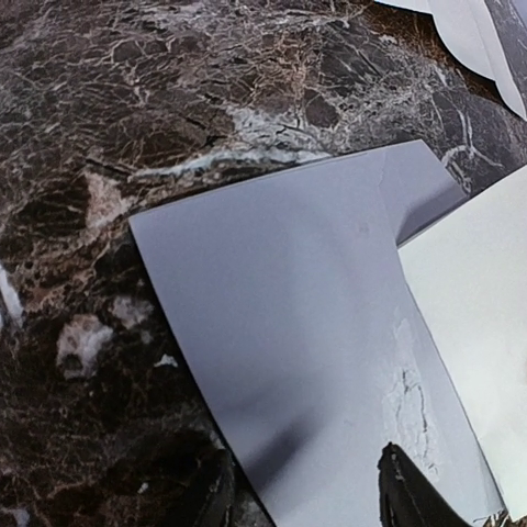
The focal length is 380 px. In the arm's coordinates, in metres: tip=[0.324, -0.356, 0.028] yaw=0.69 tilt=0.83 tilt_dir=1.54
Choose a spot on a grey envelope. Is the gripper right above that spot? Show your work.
Grey envelope: pixel (294, 318)
Where the gripper would land: (279, 450)
Gap right in the image ≈ 0.007 m
Gap up in the image ≈ 0.041 m
Image right, in the arm's axes = (cos(yaw), sin(yaw)) = (cos(0.69), sin(0.69)) = (0.771, 0.637)
Image up, in the arm's axes = (-sin(yaw), cos(yaw)) = (-0.637, 0.771)
Move = gap right · image right + gap up · image up = 0.007 · (0.771, 0.637) + 0.041 · (-0.637, 0.771) = (-0.021, 0.036) m
Goal = tip + move = (0.324, -0.356) + (-0.021, 0.036) = (0.303, -0.320) m
Distance to move = √((-0.021)² + 0.036²) = 0.042 m
Lined up (within 0.02 m)? 0.042 ≥ 0.02, so no
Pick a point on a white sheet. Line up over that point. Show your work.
White sheet: pixel (502, 277)
Where the gripper would land: (279, 450)
Gap right in the image ≈ 0.099 m
Gap up in the image ≈ 0.056 m
Image right, in the arm's axes = (cos(yaw), sin(yaw)) = (cos(0.69), sin(0.69)) = (0.771, 0.637)
Image up, in the arm's axes = (-sin(yaw), cos(yaw)) = (-0.637, 0.771)
Move = gap right · image right + gap up · image up = 0.099 · (0.771, 0.637) + 0.056 · (-0.637, 0.771) = (0.041, 0.106) m
Goal = tip + move = (0.324, -0.356) + (0.041, 0.106) = (0.365, -0.250) m
Distance to move = √(0.041² + 0.106²) = 0.114 m
Lined up before moving (within 0.02 m)? 0.114 ≥ 0.02, so no
